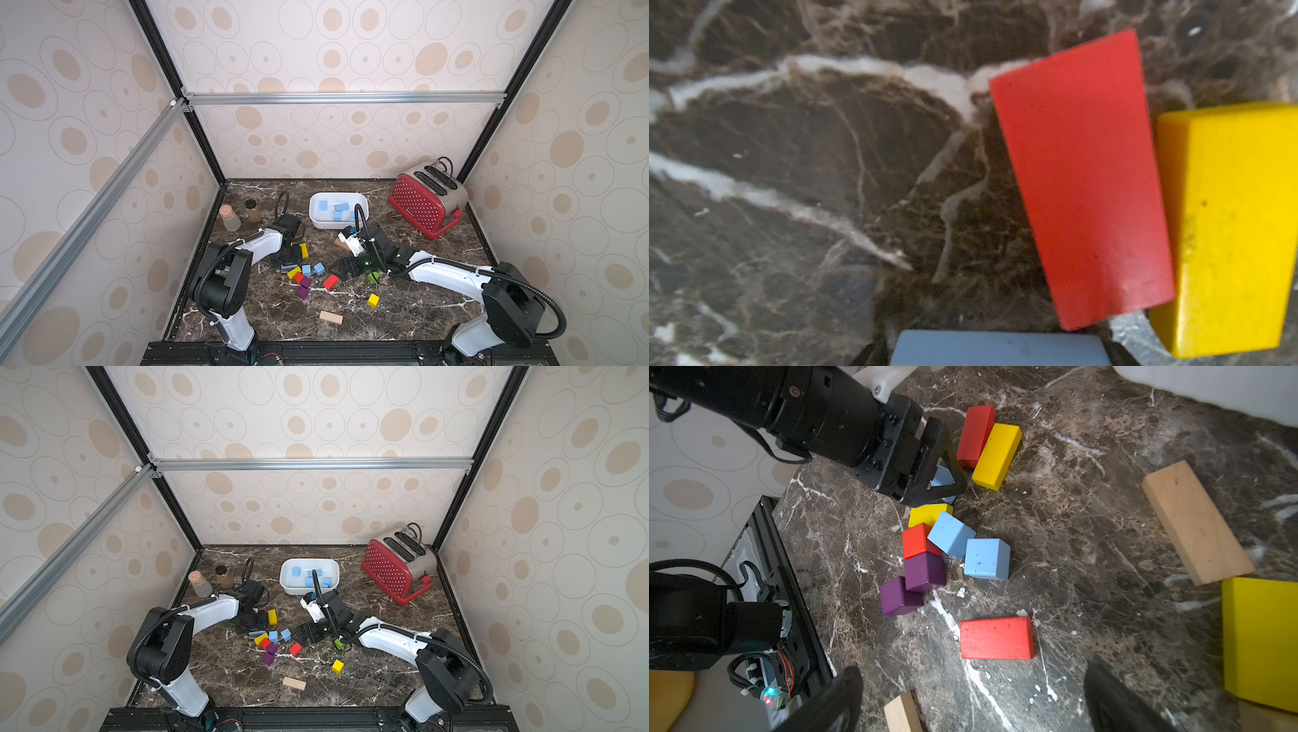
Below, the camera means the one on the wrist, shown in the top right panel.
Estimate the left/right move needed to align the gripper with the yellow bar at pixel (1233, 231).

Right by 5.5 centimeters

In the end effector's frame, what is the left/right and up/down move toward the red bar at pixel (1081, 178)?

Right by 1.9 centimeters, up by 5.9 centimeters

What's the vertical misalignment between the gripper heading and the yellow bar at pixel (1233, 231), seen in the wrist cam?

Up by 4.7 centimeters

